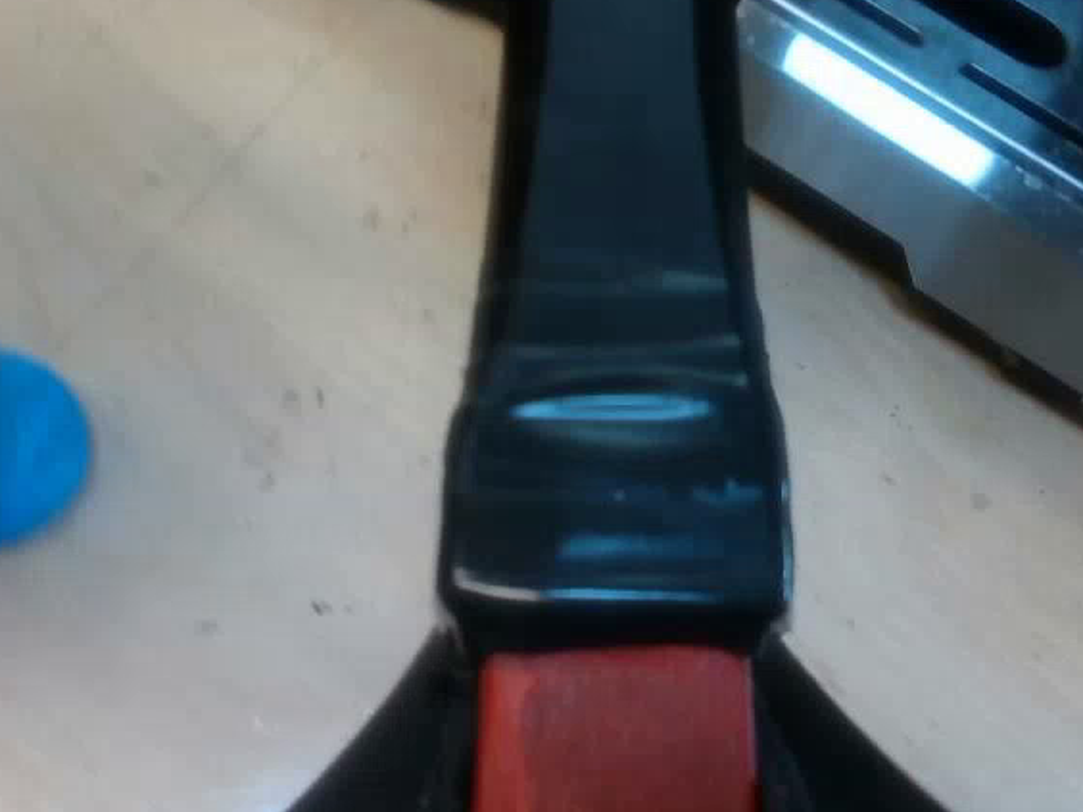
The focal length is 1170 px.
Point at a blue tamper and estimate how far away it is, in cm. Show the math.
Pixel: (12, 442)
Endpoints: (24, 356), (24, 540)
Span in the image = 540 - 356 = 184 px
Real span ≈ 4.5 cm
Distance from the camera = focal length × real span / span in the image = 1170 × 4.5 / 184 = 28.6 cm
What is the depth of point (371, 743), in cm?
8.5
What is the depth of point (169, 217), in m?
0.32
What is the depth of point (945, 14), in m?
0.32
